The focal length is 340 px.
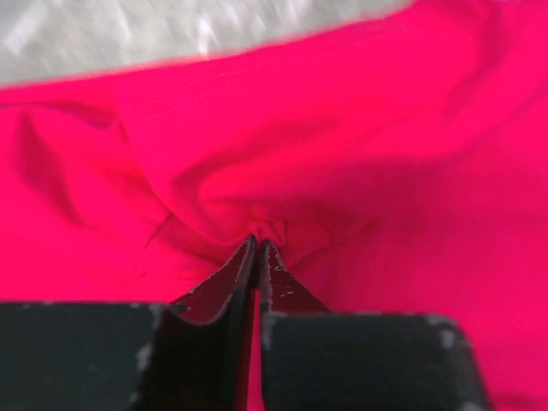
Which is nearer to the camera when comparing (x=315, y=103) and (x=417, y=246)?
(x=315, y=103)

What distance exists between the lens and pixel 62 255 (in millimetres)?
146

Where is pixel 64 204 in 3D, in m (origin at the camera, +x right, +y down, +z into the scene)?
(-0.092, -0.002, 0.146)

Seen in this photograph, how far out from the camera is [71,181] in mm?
149

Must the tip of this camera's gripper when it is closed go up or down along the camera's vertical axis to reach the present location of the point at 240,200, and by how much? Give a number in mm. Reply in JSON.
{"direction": "up", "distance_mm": 21}

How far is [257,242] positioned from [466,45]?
0.446 feet

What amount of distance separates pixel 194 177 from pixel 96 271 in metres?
0.062

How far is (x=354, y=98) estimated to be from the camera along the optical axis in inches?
6.03

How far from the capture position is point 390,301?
170mm

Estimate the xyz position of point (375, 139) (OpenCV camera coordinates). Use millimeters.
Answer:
(47, -31, 152)

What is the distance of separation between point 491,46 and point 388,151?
7.3 cm

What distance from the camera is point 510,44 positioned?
0.511ft

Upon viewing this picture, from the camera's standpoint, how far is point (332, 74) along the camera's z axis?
152 mm

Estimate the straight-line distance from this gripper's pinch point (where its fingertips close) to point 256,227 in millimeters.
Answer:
10

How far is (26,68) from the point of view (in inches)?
5.81

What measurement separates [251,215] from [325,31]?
0.095 metres

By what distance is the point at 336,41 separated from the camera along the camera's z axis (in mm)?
156

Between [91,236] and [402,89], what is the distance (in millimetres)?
156

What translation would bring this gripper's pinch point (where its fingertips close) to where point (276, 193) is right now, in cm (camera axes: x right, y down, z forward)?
(0.8, -2.4, 0.0)

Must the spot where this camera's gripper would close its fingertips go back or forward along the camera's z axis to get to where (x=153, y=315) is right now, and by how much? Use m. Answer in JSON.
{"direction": "back", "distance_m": 0.115}

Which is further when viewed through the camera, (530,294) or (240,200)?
(530,294)

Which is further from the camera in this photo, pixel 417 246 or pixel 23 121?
pixel 417 246

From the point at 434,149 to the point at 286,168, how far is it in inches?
2.74

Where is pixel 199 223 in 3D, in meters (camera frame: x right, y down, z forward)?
(-0.033, 0.007, 0.149)

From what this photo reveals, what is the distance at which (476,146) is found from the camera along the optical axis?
6.54 inches
